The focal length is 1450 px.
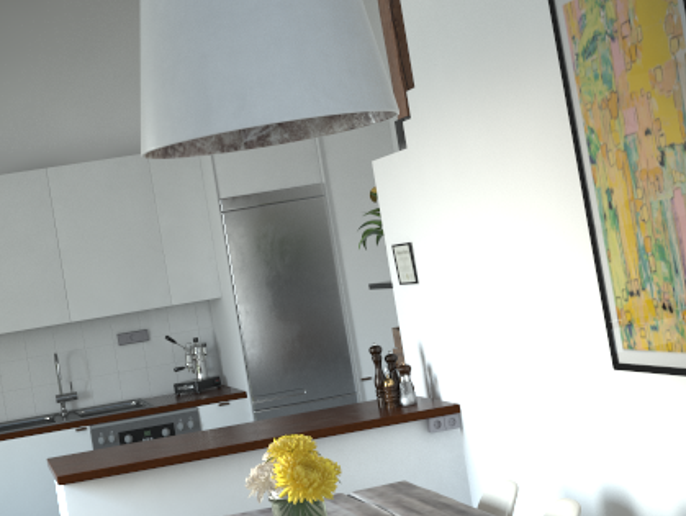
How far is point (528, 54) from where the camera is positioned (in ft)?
15.9

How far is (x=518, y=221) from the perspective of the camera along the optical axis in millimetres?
5174

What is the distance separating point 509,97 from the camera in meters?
5.06

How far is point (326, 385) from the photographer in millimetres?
8320

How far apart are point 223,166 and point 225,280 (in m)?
0.66

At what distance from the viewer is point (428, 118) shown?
5.89 m

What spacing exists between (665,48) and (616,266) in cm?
76

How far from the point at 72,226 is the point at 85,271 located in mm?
267

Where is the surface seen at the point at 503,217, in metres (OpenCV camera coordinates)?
(0.57, -0.15, 5.30)

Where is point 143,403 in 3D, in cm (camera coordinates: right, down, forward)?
(-117, 86, 848)

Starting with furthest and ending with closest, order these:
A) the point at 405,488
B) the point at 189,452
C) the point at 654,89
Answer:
the point at 189,452, the point at 405,488, the point at 654,89

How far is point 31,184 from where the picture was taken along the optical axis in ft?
27.0

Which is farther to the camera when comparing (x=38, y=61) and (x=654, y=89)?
(x=38, y=61)

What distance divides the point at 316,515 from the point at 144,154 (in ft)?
3.48

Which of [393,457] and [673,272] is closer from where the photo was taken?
[673,272]

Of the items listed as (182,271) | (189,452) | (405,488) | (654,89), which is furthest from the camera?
(182,271)

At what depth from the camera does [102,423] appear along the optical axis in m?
8.08

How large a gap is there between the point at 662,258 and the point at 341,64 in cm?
113

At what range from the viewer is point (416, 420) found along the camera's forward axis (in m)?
6.04

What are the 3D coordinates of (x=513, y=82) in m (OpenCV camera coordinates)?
(0.57, -0.59, 5.01)

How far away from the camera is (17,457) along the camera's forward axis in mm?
7887

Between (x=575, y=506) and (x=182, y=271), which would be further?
(x=182, y=271)

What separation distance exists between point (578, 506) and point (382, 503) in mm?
792
